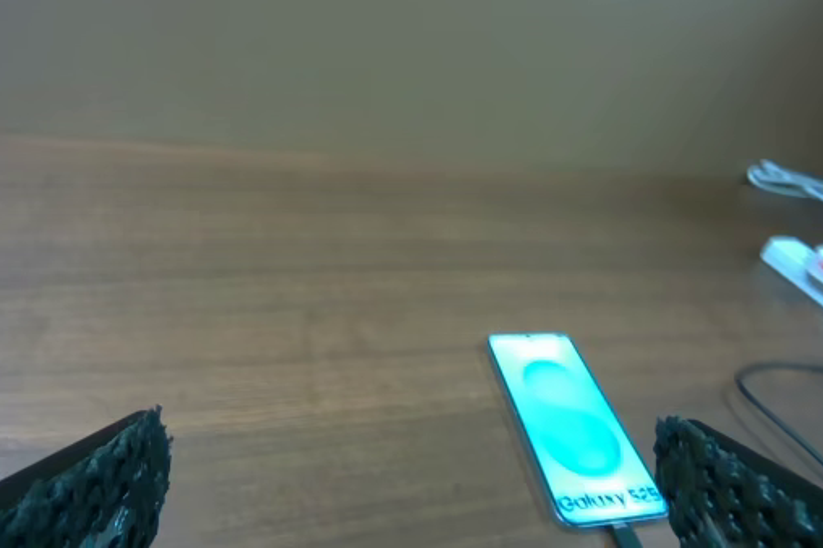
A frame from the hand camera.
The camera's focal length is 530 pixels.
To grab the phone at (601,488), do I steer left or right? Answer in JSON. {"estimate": "right"}
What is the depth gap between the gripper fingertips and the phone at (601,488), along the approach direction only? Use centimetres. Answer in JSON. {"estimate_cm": 14.1}
